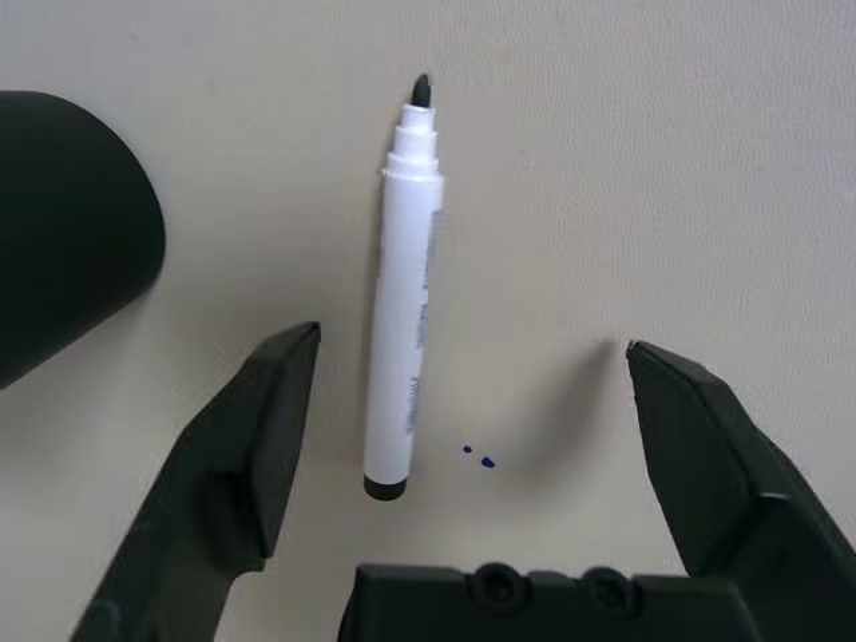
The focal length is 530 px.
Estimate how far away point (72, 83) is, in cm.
13.6
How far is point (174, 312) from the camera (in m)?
0.16
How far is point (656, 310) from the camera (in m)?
0.13
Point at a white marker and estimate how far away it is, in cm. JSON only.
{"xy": [411, 174], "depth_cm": 12.4}
